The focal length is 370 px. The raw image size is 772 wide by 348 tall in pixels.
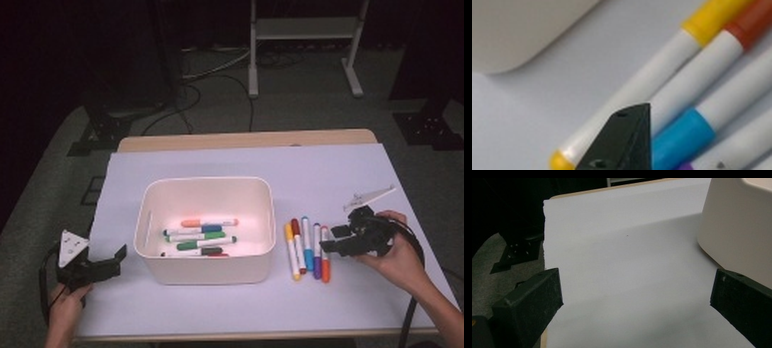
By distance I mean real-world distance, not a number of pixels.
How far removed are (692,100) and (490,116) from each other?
0.11m

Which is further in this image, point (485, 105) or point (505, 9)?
point (485, 105)

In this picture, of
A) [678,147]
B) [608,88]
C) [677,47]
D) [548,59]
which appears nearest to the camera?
[678,147]

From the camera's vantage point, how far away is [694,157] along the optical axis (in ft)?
0.54

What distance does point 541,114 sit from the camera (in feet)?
0.68

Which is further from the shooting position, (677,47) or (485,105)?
(485,105)

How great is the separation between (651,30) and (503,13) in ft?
0.23

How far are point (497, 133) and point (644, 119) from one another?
133 mm

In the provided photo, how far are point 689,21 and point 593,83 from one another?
60 millimetres

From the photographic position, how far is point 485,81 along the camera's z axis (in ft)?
0.75

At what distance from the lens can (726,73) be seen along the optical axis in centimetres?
17.6

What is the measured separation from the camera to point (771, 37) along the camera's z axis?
0.18m

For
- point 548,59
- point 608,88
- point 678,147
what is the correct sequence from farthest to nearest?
point 548,59, point 608,88, point 678,147

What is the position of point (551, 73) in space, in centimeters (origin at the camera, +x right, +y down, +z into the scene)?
(-3.7, -0.6, 21.5)

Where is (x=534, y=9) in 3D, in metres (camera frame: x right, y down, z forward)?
(-0.040, -0.036, 0.192)

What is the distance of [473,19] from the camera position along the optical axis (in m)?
0.18

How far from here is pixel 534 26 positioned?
199 millimetres

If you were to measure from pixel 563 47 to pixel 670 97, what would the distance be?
0.256 feet

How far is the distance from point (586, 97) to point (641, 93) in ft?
0.12

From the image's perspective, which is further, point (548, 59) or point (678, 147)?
point (548, 59)

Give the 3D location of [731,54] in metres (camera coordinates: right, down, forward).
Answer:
(0.051, -0.015, 0.169)

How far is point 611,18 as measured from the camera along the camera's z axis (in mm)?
216

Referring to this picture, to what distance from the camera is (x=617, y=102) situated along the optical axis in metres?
0.18
